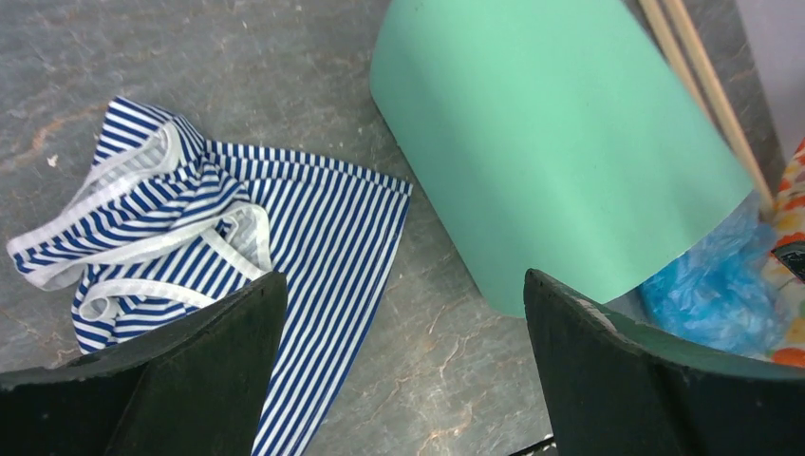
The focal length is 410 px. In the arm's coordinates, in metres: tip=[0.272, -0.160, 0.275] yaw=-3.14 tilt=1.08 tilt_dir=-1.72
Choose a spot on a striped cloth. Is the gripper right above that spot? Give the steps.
Striped cloth: pixel (196, 213)
Going straight down, the gripper lands at: (333, 295)
Error right in the image ≈ -0.118 m
Error up in the image ≈ 0.065 m
Image right, in the arm's axes = (cos(yaw), sin(yaw)) = (cos(-3.14), sin(-3.14)) = (-1.000, -0.002)
Image up, in the arm's axes = (-sin(yaw), cos(yaw)) = (0.002, -1.000)
Move = error right · image right + error up · image up = -0.118 · (-1.000, -0.002) + 0.065 · (0.002, -1.000) = (0.118, -0.065) m
Goal = tip + move = (0.272, -0.160) + (0.118, -0.065) = (0.390, -0.225) m
Distance to move = √(0.118² + (-0.065)²) = 0.135 m
Lined up (within 0.02 m)? 0.135 ≥ 0.02, so no
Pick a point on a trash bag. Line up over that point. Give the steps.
Trash bag: pixel (708, 296)
Going straight down, the gripper lands at: (333, 295)
Error right in the image ≈ 0.391 m
Error up in the image ≈ -0.004 m
Image right, in the arm's axes = (cos(yaw), sin(yaw)) = (cos(-3.14), sin(-3.14)) = (-1.000, -0.002)
Image up, in the arm's axes = (-sin(yaw), cos(yaw)) = (0.002, -1.000)
Move = error right · image right + error up · image up = 0.391 · (-1.000, -0.002) + (-0.004) · (0.002, -1.000) = (-0.391, 0.003) m
Goal = tip + move = (0.272, -0.160) + (-0.391, 0.003) = (-0.119, -0.157) m
Distance to move = √((-0.391)² + 0.003²) = 0.391 m
Lined up already (within 0.02 m)? 0.391 ≥ 0.02, so no
